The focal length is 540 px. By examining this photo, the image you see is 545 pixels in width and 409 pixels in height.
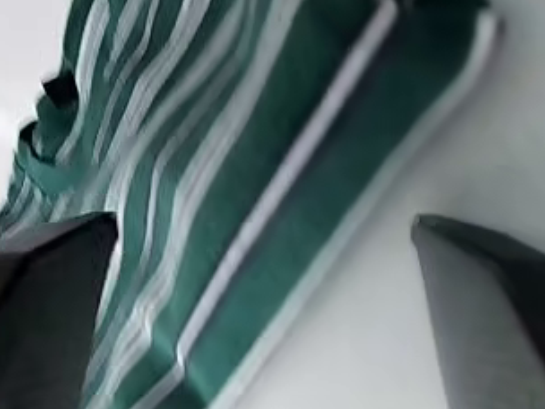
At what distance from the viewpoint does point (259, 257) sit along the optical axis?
126 millimetres

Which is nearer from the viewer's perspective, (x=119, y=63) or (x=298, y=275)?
(x=298, y=275)

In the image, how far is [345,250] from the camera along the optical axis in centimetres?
11.8

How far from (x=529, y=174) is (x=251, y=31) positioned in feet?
0.245

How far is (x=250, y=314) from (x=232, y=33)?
0.246 feet

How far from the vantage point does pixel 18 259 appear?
68mm

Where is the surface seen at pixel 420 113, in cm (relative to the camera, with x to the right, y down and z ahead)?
(2.7, -1.7, 10.1)

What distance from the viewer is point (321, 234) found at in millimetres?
116

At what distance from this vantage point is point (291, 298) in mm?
125

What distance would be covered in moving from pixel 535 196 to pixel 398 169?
0.96 inches

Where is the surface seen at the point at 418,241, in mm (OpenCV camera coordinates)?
(25, 6, 95)

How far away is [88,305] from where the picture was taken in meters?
0.092

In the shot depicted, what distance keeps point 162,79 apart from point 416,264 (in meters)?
0.116

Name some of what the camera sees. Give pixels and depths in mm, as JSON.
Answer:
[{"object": "shirt", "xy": [235, 121], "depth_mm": 132}]

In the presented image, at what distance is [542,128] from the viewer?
0.093m

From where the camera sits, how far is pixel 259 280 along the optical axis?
0.420ft
